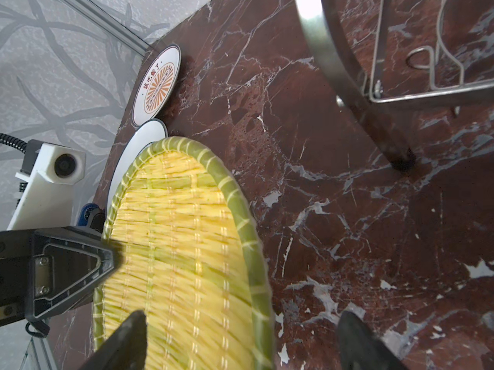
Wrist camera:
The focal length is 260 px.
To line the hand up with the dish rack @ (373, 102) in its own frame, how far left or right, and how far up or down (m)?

Move the gripper 0.07 m to the right and 0.06 m up.

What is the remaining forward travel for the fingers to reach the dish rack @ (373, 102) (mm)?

About 68 mm.

